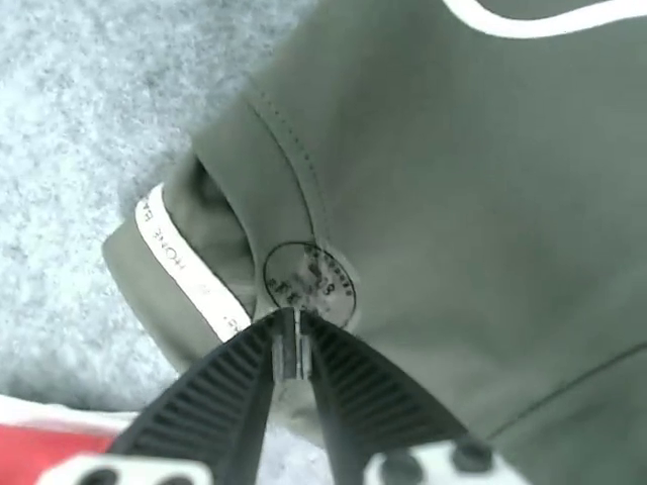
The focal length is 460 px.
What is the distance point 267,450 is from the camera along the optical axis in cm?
17.1

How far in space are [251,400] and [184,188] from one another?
2.50 inches

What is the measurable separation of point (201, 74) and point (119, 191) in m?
0.044

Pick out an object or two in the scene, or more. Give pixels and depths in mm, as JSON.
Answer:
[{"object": "white label strip", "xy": [187, 274], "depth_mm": 132}]

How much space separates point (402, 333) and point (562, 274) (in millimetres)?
49

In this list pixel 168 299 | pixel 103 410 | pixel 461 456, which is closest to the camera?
pixel 461 456

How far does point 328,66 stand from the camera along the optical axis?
0.118m

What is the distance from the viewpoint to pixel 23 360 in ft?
0.525

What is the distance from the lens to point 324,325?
12.0 centimetres

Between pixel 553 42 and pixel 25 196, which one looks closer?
pixel 553 42

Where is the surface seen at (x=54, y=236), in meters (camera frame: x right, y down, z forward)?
(-0.085, -0.002, 0.145)

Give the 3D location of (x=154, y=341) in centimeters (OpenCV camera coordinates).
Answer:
(-5.3, 3.1, 14.4)

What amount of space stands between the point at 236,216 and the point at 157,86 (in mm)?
43

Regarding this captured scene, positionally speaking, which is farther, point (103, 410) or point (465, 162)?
point (103, 410)

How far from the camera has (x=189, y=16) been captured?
0.123 metres

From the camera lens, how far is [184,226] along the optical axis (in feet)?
0.425

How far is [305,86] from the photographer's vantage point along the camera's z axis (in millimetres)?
119

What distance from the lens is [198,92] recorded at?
0.129m
